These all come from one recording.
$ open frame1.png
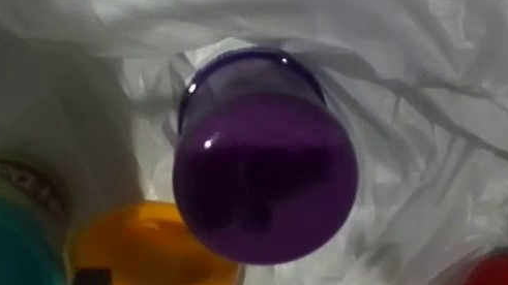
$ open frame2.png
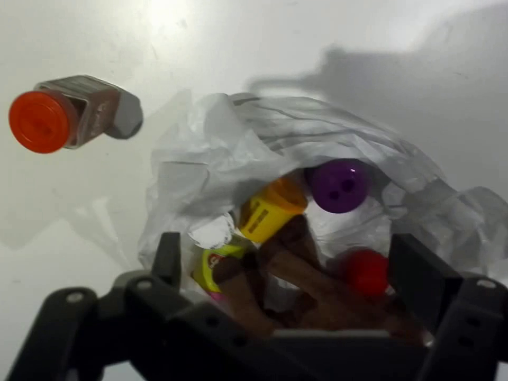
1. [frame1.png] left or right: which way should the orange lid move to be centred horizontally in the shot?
Right
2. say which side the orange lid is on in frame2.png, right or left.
Left
